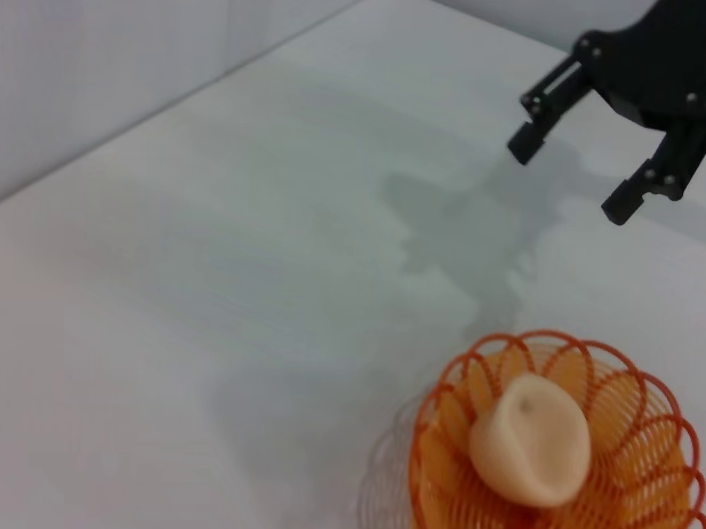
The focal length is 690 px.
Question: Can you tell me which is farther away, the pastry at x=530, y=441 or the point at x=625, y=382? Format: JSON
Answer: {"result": "point at x=625, y=382"}

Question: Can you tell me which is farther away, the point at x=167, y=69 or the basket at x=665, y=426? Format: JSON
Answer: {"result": "point at x=167, y=69"}

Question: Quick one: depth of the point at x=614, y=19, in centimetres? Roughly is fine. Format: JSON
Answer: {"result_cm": 82}

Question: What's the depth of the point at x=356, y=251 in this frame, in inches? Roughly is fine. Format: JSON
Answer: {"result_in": 19}

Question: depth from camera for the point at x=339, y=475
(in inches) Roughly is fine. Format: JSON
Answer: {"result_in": 14}

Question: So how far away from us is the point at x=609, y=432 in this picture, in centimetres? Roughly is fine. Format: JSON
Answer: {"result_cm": 38}

